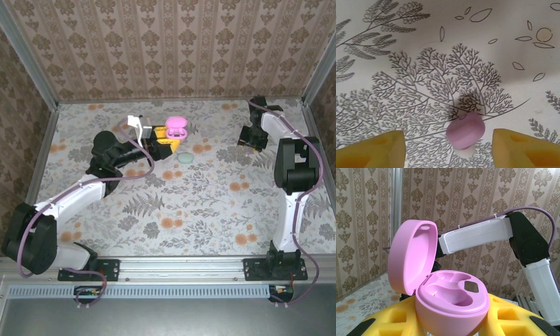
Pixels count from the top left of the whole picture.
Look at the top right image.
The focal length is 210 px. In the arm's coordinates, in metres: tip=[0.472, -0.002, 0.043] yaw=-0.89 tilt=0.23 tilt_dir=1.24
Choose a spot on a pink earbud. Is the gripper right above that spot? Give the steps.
Pink earbud: pixel (464, 130)
Going straight down, the gripper lands at: (453, 110)
Gap right in the picture: about 0.006 m
Gap up in the picture: about -0.004 m
Picture right, in the arm's axes = (cos(yaw), sin(yaw)) = (cos(-0.89), sin(-0.89)) = (0.629, -0.777)
Picture up, in the arm's axes = (-sin(yaw), cos(yaw)) = (0.777, 0.629)
Move = gap right * picture right + gap up * picture up = 0.006 * (0.629, -0.777) + (-0.004) * (0.777, 0.629) = (0.001, -0.007) m
New position = tip + move = (0.472, -0.002) + (0.001, -0.007) = (0.473, -0.009) m
Distance to move = sqrt(0.001^2 + (-0.007)^2) = 0.007 m
Lined up (within 0.02 m)? 0.007 < 0.02, so yes
